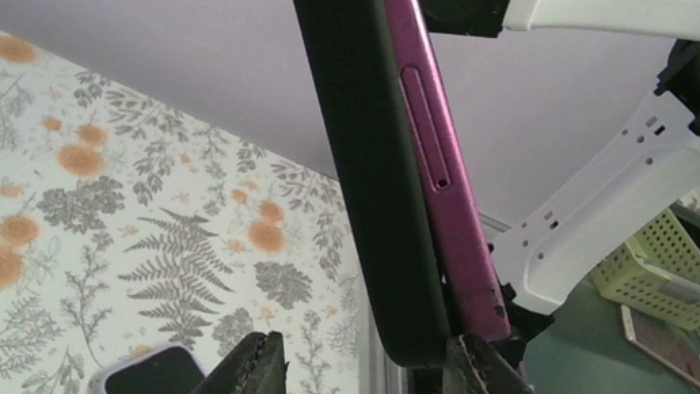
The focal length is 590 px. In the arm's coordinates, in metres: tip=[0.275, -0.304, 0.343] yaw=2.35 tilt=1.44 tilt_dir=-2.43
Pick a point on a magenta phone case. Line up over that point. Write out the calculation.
Magenta phone case: at (442, 154)
Where the gripper would land: below the image
Gap right in the image ~ -0.002 m
Gap up in the image ~ 0.020 m
Image right, in the arm's axes = (cos(yaw), sin(yaw)) = (cos(2.35), sin(2.35)) = (-0.703, 0.711)
Image up, in the arm's axes = (-sin(yaw), cos(yaw)) = (-0.711, -0.703)
Move = gap right * image right + gap up * image up = -0.002 * (-0.703, 0.711) + 0.020 * (-0.711, -0.703) = (-0.013, -0.015) m
New position = tip + move = (0.275, -0.304) + (-0.013, -0.015) = (0.262, -0.319) m
Distance to move = sqrt((-0.013)**2 + (-0.015)**2) = 0.01985 m
Lined up to begin with (within 0.02 m)? 0.01985 < 0.02, so yes
